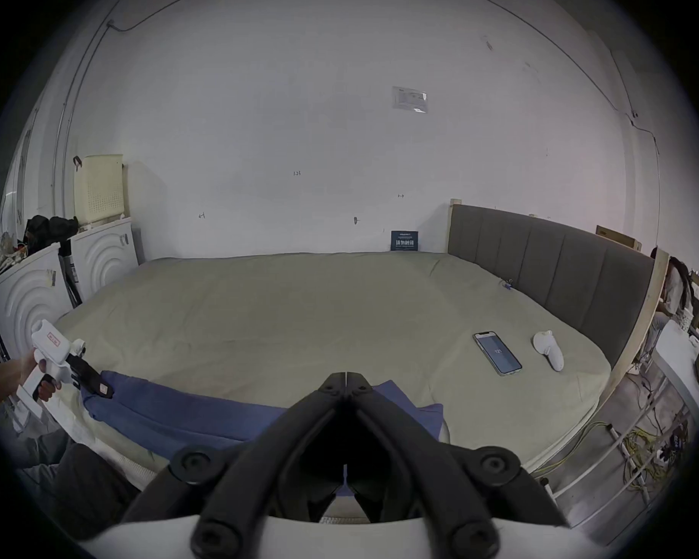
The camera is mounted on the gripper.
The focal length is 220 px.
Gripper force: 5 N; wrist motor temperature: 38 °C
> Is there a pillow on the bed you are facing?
No, there isn't.
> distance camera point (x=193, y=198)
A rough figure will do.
108 cm
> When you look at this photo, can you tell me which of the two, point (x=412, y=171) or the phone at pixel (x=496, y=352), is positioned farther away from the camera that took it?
point (x=412, y=171)
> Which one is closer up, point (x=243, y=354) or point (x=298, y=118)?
point (x=243, y=354)
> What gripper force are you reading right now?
5 N
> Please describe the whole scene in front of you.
Your dark gripper points toward a bed with a pale green cover and a grey padded headboard on the right. A blue cloth lies along the near edge, while a phone and a white handheld device rest toward the right side. On the left, a person holds a white and black gripper-like tool near white cabinets, and a plain white wall fills the background.
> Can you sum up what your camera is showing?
A bed with a pale green cover stands against a white wall, with a blue piece of fabric near your gripper and a few small items on top.
